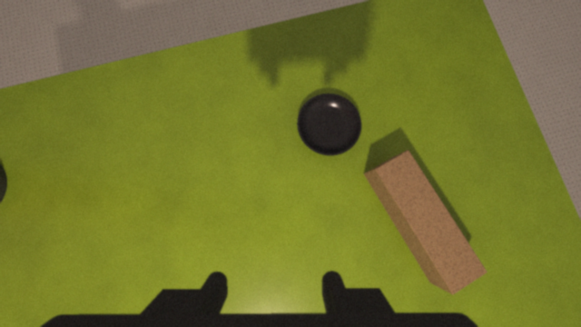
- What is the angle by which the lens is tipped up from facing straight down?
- ~9 deg
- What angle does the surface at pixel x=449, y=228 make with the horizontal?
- ~0 deg
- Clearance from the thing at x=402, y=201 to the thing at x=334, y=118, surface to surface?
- ~0.038 meters
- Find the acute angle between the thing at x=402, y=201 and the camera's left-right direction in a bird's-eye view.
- ~60 deg
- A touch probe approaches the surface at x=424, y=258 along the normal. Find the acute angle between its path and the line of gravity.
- ~90 deg
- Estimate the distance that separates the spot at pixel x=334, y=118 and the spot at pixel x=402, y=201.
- ~0.145 meters
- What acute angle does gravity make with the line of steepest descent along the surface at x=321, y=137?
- ~89 deg
